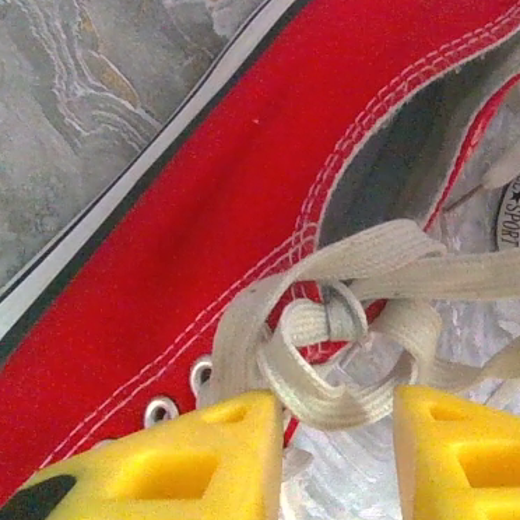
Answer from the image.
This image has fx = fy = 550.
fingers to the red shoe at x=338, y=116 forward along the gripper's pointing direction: 0.049 meters.
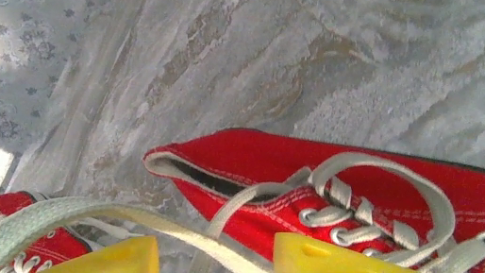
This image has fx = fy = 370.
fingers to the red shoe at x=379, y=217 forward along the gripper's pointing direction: 0.049 meters.
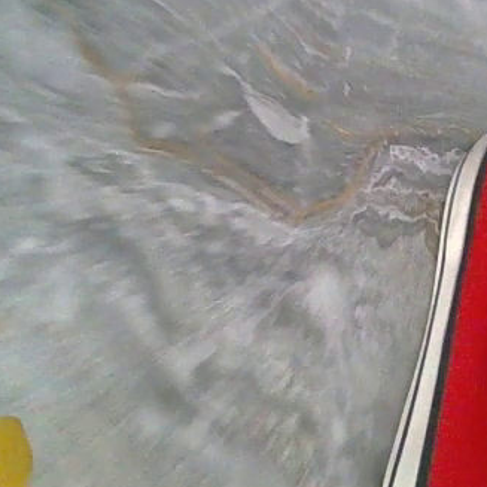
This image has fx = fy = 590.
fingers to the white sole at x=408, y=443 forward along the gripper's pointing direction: 0.075 meters.
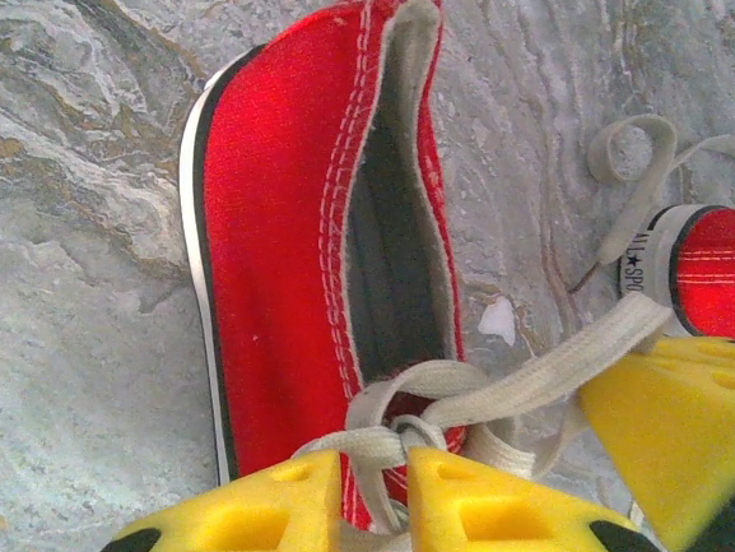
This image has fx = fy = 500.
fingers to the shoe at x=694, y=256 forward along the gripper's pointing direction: 0.130 meters.
